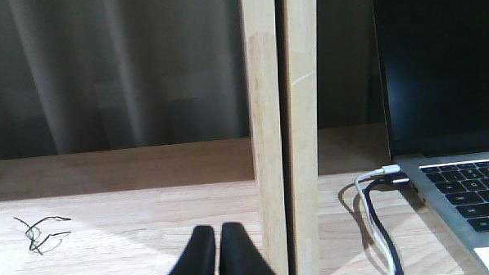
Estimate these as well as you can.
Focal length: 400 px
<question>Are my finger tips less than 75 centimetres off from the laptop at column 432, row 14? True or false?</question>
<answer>True.</answer>
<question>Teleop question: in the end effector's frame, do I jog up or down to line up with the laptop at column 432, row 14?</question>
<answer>Up.</answer>
